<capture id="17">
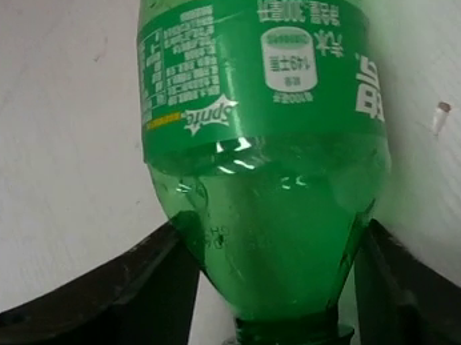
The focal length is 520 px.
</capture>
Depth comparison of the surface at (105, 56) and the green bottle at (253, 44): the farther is the surface at (105, 56).
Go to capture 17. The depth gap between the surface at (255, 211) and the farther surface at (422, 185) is 0.022 m.
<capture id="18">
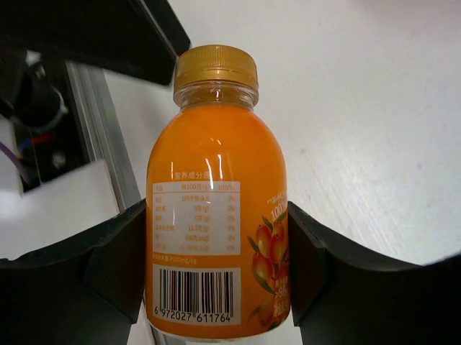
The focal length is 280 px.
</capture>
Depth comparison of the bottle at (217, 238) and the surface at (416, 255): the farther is the surface at (416, 255).
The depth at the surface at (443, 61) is 0.321 m.
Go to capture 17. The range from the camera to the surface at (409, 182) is 0.143 m.
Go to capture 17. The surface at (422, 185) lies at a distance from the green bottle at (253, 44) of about 0.063 m.
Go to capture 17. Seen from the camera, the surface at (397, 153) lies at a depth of 0.145 m.
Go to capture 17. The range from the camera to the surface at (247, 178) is 0.117 m.
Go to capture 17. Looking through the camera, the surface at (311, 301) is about 0.121 m away.
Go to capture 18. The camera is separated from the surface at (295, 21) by 0.372 m.
